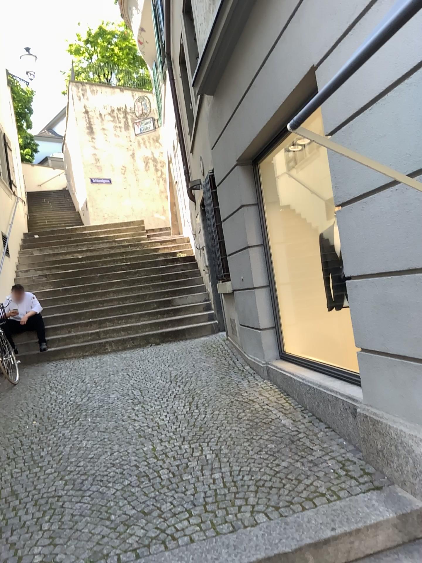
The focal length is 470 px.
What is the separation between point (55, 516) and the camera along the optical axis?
2.52 meters

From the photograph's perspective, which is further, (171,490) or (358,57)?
(171,490)

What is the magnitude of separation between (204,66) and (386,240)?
3036 mm

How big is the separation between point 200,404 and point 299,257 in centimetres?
170

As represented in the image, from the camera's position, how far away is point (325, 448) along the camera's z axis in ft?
9.43

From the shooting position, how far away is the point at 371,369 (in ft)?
8.21

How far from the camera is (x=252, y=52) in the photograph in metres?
3.64

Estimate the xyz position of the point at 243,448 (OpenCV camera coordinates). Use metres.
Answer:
(0.21, 1.09, 3.03)

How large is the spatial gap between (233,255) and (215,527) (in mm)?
2931

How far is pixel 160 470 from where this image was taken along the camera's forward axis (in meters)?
2.88

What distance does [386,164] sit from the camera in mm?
2105

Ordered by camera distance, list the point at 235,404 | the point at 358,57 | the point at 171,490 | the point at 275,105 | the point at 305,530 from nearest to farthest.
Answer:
1. the point at 358,57
2. the point at 305,530
3. the point at 171,490
4. the point at 275,105
5. the point at 235,404

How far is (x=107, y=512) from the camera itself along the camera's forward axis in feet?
8.15

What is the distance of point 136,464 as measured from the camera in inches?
119

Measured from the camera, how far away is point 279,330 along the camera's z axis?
4504 mm

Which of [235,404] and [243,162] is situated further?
[243,162]

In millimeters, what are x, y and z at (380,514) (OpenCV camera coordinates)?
(767, 1068, 2139)

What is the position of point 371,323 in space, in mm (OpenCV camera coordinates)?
(832, 226, 2449)

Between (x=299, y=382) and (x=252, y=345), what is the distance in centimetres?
133

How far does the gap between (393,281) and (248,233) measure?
95.2 inches

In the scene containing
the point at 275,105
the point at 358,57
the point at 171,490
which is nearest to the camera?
the point at 358,57

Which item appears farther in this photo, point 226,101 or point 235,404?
point 226,101

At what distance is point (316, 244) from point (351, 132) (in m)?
2.33
